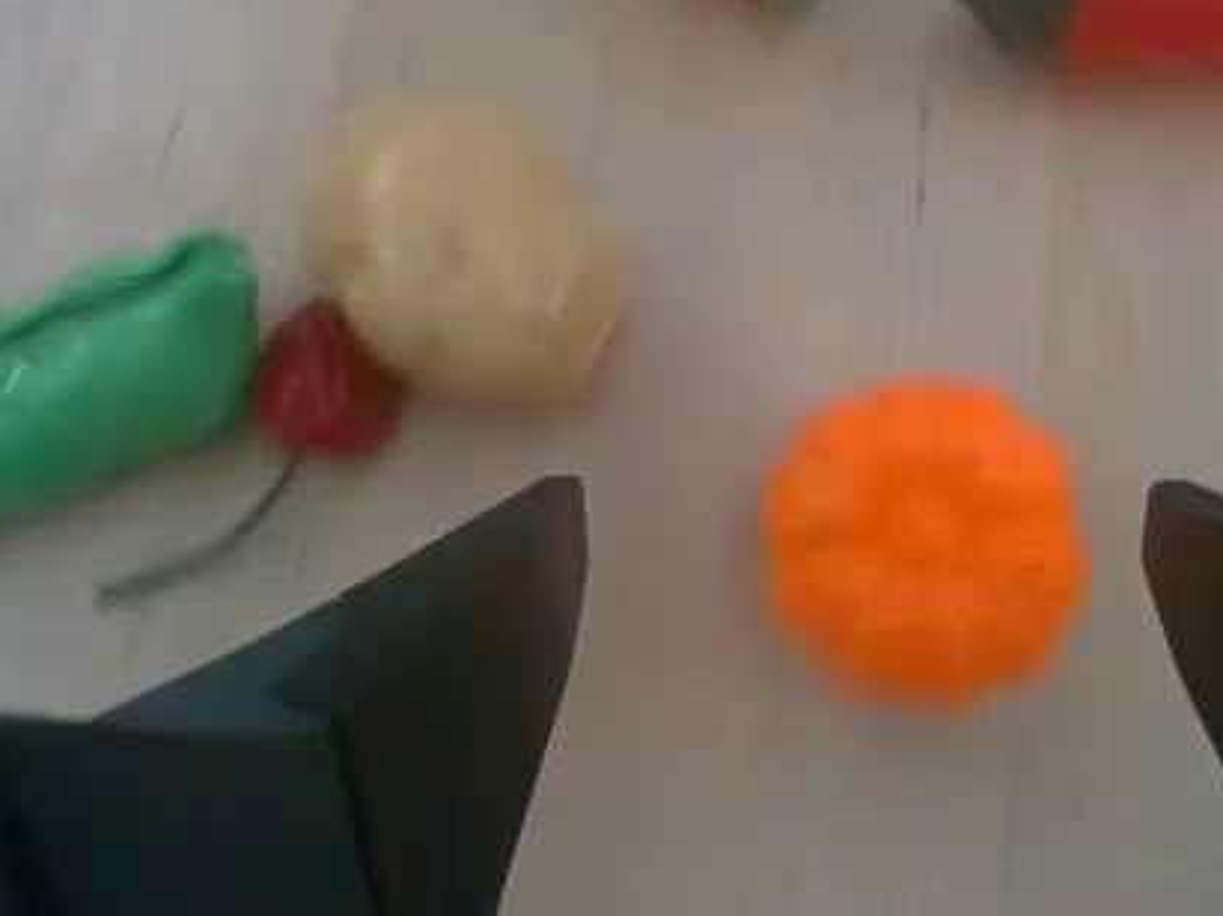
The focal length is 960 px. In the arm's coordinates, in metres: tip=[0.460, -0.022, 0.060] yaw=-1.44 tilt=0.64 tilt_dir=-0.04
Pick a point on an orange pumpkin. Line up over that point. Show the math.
Orange pumpkin: at (926, 587)
Where the gripper would land: (792, 562)
Offset right in the picture: about 0.019 m
Offset up in the picture: about -0.003 m
Picture right, in the arm's axes = (cos(yaw), sin(yaw)) = (cos(-1.44), sin(-1.44)) = (0.130, -0.991)
Picture up, in the arm's axes = (-sin(yaw), cos(yaw)) = (0.991, 0.130)
Move = offset right * picture right + offset up * picture up = 0.019 * (0.130, -0.991) + (-0.003) * (0.991, 0.130) = (-0.001, -0.019) m
New position = tip + move = (0.460, -0.022) + (-0.001, -0.019) = (0.459, -0.041) m
Distance to move = sqrt((-0.001)^2 + (-0.019)^2) = 0.019 m
Lined up before moving (within 0.02 m)? 0.019 < 0.02, so yes
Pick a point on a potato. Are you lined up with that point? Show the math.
Potato: at (471, 266)
Where the gripper would land: (792, 562)
Offset right in the picture: about -0.050 m
Offset up in the picture: about 0.043 m
Picture right, in the arm's axes = (cos(yaw), sin(yaw)) = (cos(-1.44), sin(-1.44)) = (0.130, -0.991)
Picture up, in the arm's axes = (-sin(yaw), cos(yaw)) = (0.991, 0.130)
Move = offset right * picture right + offset up * picture up = -0.050 * (0.130, -0.991) + 0.043 * (0.991, 0.130) = (0.036, 0.055) m
New position = tip + move = (0.460, -0.022) + (0.036, 0.055) = (0.496, 0.033) m
Distance to move = sqrt(0.036^2 + 0.055^2) = 0.066 m
Lined up (within 0.02 m)? 0.066 >= 0.02, so no
